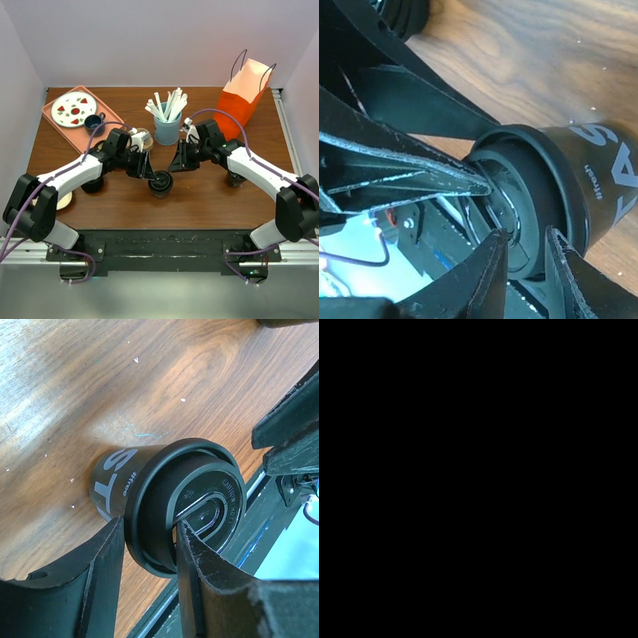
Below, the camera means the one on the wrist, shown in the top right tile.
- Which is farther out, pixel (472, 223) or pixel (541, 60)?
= pixel (541, 60)
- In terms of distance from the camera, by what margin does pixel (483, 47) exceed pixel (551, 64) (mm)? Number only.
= 53
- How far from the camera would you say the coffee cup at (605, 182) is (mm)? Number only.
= 187
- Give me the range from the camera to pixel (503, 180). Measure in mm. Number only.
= 184
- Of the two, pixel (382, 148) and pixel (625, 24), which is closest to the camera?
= pixel (382, 148)
